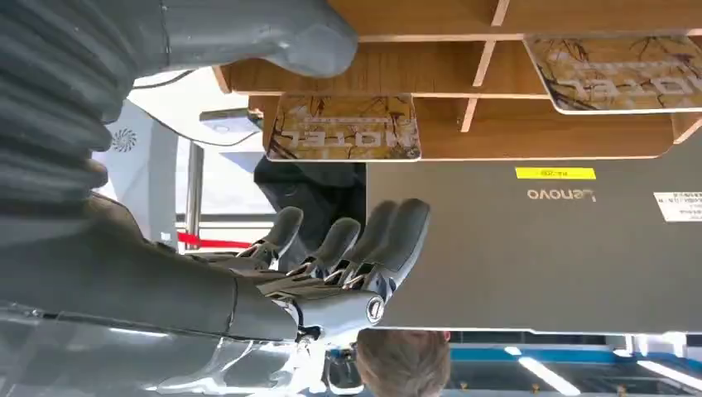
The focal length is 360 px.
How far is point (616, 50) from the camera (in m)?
0.119
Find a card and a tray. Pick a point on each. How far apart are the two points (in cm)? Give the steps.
Card: pixel (343, 128), depth ≈ 13.6 cm
Tray: pixel (406, 69), depth ≈ 15.1 cm
Gap across the image ≈ 3.8 cm
Depth gap = 15.1 - 13.6 = 1.5 cm
Total distance = sqrt(gap across the image^2 + depth gap^2) = sqrt(3.8^2 + 1.5^2) = 4.1 cm
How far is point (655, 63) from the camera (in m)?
0.115
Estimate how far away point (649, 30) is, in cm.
11.9
